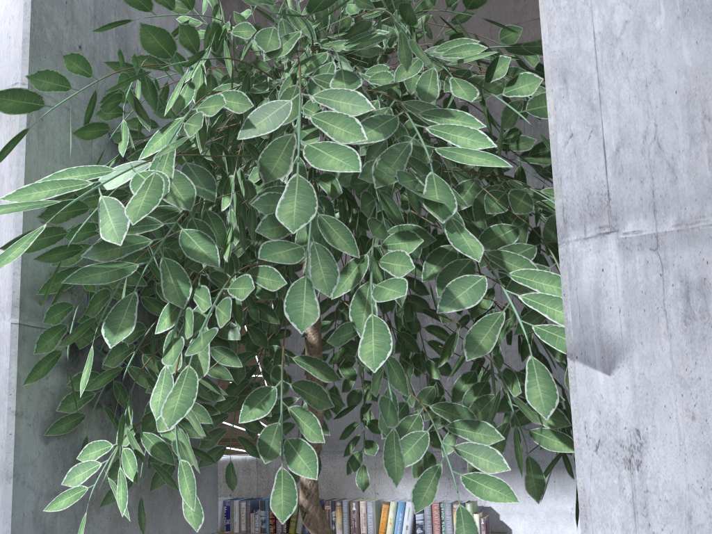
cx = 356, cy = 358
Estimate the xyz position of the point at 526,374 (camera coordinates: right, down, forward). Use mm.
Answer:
(168, 15, 603)

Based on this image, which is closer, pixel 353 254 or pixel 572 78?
pixel 572 78

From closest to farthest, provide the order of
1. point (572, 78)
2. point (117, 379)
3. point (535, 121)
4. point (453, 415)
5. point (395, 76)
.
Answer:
point (572, 78)
point (453, 415)
point (395, 76)
point (117, 379)
point (535, 121)

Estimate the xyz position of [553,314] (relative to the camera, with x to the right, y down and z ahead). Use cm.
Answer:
(20, -5, 63)

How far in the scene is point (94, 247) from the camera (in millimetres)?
660

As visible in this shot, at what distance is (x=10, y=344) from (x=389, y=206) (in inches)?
22.4

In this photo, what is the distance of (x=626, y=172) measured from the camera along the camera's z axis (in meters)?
0.58

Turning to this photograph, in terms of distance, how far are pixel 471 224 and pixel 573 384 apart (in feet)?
1.15

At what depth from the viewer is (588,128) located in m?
0.60

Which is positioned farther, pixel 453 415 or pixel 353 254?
pixel 453 415

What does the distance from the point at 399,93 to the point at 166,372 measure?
0.57 meters

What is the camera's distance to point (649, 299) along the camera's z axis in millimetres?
561

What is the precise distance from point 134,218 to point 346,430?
821 millimetres

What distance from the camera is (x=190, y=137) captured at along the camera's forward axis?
0.58 meters

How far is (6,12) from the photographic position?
95 cm

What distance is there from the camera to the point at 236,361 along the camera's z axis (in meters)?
1.04

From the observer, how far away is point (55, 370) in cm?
93

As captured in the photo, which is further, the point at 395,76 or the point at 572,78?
the point at 395,76

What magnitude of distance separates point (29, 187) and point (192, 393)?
0.98 ft

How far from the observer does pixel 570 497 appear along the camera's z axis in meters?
3.73

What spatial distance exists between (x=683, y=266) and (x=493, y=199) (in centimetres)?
31

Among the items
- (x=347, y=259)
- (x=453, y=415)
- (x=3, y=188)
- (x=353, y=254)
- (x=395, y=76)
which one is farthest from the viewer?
(x=347, y=259)

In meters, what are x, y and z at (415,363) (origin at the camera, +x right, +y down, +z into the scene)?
(0.12, 0.01, 1.26)
